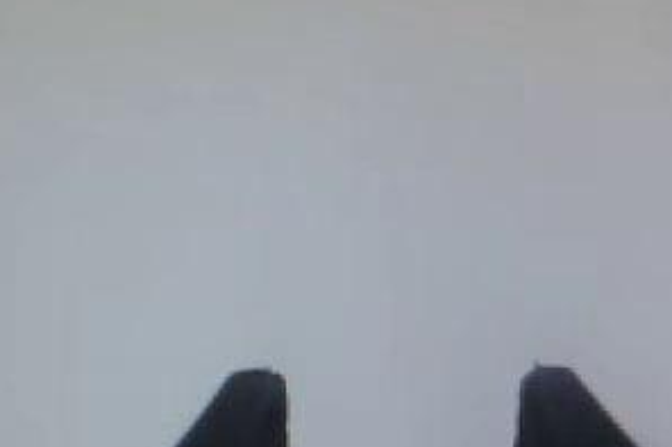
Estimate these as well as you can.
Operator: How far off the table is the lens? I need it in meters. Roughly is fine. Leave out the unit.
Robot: 0.33
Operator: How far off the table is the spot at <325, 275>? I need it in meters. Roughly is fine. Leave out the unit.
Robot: 0.00
